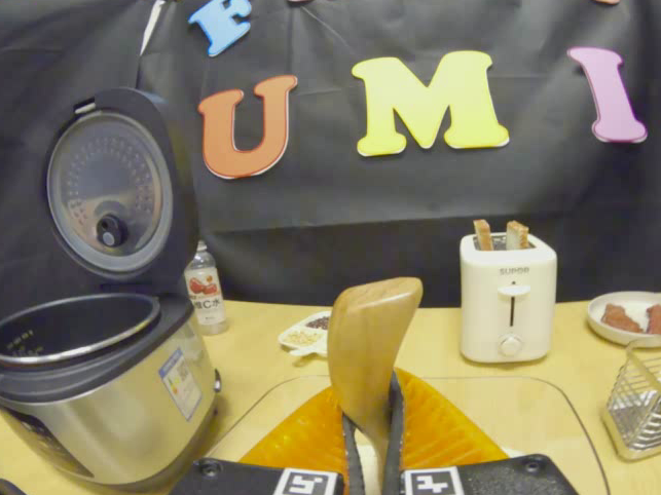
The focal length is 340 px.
is the camera less than 0.8 m away from the white toaster at <509, 310>
Answer:
yes
The cooker at <104, 377> and the white toaster at <509, 310>: distance?
Answer:
0.392 m
From where this photo was taken, how far away is the bottle at <205, 291>?
Answer:
0.552 m
How far away from the viewer does the small plate at <640, 316> sit?
Answer:
0.345 m
Can you tell me whether pixel <187, 36> or the cooker at <104, 377> is closer to the camera?
Answer:
the cooker at <104, 377>
